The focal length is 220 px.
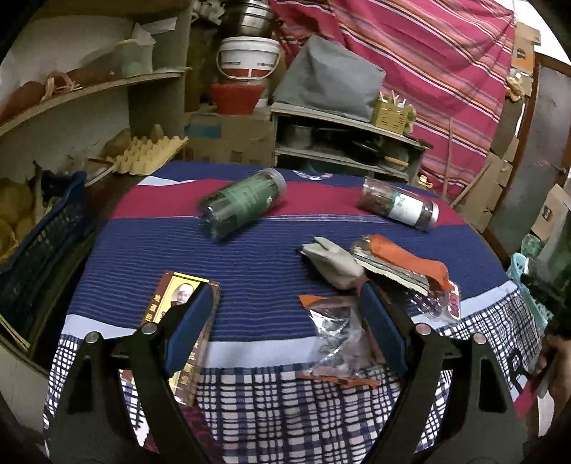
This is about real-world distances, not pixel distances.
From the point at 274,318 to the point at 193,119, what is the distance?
0.802 meters

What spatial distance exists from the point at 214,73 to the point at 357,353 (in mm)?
1172

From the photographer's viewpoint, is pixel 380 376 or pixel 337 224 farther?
pixel 337 224

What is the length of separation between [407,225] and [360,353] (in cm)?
26.7

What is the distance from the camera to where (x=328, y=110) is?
2.960 ft

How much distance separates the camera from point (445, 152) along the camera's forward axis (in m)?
1.238

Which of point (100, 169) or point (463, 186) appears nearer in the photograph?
point (100, 169)

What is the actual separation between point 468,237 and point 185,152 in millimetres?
958

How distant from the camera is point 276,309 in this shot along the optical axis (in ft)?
0.680

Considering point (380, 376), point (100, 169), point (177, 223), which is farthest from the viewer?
point (100, 169)

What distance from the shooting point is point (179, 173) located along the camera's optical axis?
0.355 meters

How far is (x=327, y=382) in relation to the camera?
0.153 metres

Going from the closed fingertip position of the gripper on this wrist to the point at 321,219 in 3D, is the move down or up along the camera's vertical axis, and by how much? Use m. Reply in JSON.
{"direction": "up", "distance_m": 0.047}

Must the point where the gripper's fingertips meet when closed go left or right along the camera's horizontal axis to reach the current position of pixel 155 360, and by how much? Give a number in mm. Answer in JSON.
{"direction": "left", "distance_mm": 43}

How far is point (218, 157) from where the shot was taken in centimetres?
80.8

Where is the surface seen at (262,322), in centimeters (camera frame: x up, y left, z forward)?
(-8.9, 2.1, 19.4)

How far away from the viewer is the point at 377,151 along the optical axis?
93.0cm

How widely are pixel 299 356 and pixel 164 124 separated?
2.837 feet

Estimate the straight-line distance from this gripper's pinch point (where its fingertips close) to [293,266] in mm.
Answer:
125

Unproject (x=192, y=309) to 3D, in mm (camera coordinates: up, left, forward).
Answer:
(-35, 40, 86)

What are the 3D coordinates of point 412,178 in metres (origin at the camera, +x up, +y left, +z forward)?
(0.251, -0.648, 0.971)

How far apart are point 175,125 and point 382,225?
77.8cm

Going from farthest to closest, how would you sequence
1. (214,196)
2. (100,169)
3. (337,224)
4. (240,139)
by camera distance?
(240,139), (100,169), (337,224), (214,196)

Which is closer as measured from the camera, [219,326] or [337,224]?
[219,326]

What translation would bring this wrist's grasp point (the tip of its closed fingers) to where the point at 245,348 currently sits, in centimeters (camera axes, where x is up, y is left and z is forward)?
(-7.1, 3.4, 4.0)

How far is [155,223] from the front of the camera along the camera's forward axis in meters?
0.272

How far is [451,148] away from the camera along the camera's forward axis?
3.990 ft
